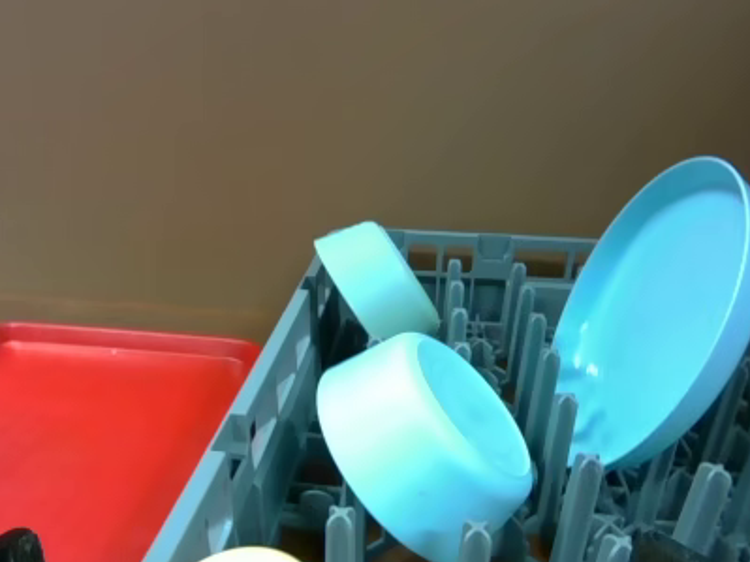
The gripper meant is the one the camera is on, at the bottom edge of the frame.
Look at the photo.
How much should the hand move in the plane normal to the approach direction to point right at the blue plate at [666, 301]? 19.3 centimetres right, 5.8 centimetres down.
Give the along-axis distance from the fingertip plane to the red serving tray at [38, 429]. Roughly 30.4 centimetres.
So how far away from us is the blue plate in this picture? Roughly 35.8 centimetres.
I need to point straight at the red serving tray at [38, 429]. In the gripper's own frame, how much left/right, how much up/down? 22.0 centimetres left, 17.5 centimetres down.
